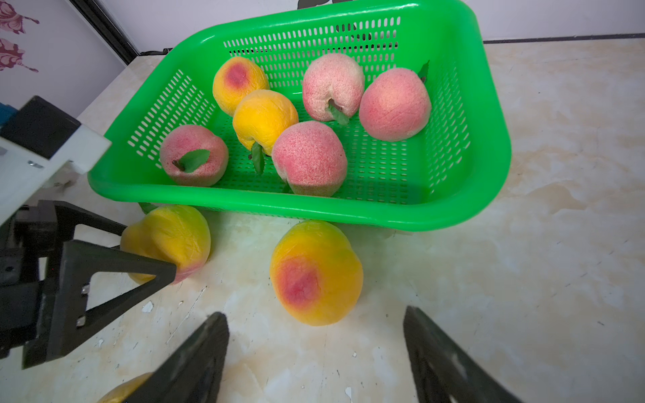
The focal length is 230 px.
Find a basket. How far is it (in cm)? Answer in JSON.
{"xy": [314, 212], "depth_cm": 15.5}
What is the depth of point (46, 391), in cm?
22.9
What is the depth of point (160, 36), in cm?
55.5
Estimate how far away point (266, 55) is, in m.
0.329
